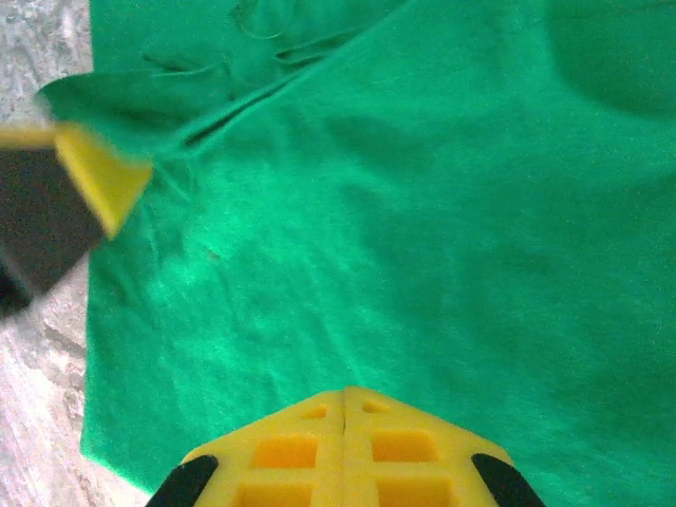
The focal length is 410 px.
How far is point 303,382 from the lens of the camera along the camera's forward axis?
16.1 centimetres

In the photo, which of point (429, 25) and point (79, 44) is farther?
point (79, 44)

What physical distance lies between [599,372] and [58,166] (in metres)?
0.174

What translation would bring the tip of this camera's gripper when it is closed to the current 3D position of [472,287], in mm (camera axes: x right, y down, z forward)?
(37, -26, 24)

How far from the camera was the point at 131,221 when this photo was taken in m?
0.209

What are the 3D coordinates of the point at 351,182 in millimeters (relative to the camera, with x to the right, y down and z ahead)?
(4, -24, 137)

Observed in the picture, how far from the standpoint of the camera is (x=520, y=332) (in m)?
0.111

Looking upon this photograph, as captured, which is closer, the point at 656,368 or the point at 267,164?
the point at 656,368

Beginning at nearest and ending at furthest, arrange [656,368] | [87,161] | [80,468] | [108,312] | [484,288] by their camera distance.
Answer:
[656,368] < [484,288] < [87,161] < [108,312] < [80,468]

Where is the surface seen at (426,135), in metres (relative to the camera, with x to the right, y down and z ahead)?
(0.025, -0.035, 0.121)

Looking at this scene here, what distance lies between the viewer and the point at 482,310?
0.117 meters

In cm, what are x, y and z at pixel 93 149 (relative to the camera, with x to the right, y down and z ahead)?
(-8.8, -3.7, 14.6)

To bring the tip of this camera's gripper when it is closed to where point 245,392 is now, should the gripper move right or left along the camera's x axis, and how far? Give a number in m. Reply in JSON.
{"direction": "left", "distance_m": 0.042}

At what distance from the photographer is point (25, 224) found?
136mm

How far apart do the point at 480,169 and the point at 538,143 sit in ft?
0.051

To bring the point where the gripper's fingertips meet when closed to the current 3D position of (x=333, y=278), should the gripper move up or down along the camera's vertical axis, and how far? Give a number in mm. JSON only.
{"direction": "up", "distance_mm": 27}

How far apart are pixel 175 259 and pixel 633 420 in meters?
0.181

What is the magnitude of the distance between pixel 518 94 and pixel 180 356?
18.2 centimetres

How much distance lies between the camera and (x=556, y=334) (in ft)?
0.348

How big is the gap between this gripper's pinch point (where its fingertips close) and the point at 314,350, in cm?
6.3

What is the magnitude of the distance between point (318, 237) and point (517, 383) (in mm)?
79

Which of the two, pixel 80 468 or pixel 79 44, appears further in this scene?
pixel 80 468

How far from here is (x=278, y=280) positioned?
16.2 cm

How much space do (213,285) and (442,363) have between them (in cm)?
10.6

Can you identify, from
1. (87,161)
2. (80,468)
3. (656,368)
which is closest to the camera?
(656,368)

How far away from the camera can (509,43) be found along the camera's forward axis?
0.105 m

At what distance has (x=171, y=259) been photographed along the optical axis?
0.196m
